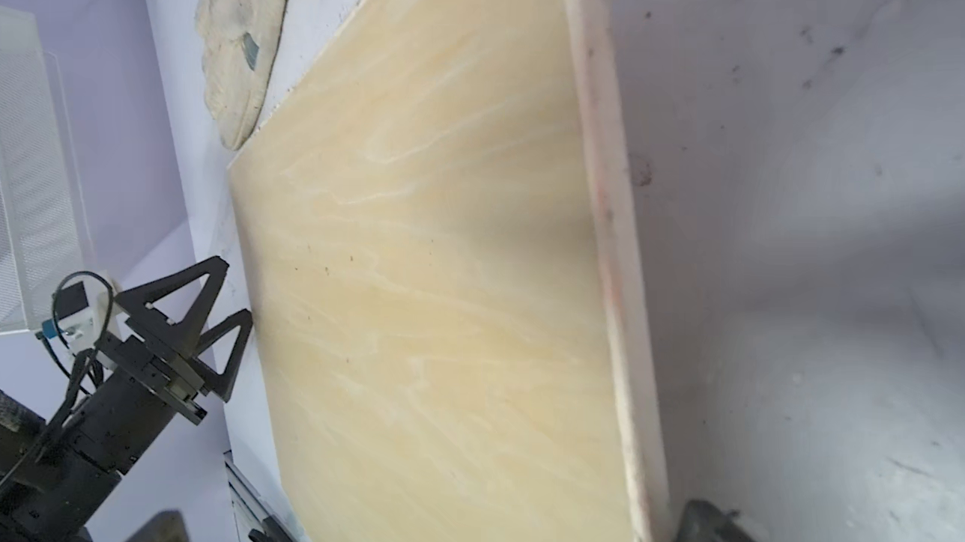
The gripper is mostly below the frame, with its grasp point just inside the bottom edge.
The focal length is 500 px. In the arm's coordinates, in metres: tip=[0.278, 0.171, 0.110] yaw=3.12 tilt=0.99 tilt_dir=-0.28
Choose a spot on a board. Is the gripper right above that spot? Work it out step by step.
Board: pixel (430, 177)
Spot straight below the gripper: (694, 388)
Gap right in the image ≈ -0.068 m
Gap up in the image ≈ 0.053 m
Image right, in the arm's axes = (cos(yaw), sin(yaw)) = (cos(3.12), sin(3.12)) = (-1.000, 0.022)
Image up, in the arm's axes = (-sin(yaw), cos(yaw)) = (-0.022, -1.000)
Move = gap right × image right + gap up × image up = -0.068 × (-1.000, 0.022) + 0.053 × (-0.022, -1.000) = (0.067, -0.054) m
New position = tip + move = (0.278, 0.171) + (0.067, -0.054) = (0.345, 0.117) m
Distance to move = √(0.067² + (-0.054)²) = 0.086 m
Lined up (within 0.02 m)? 0.086 ≥ 0.02, so no
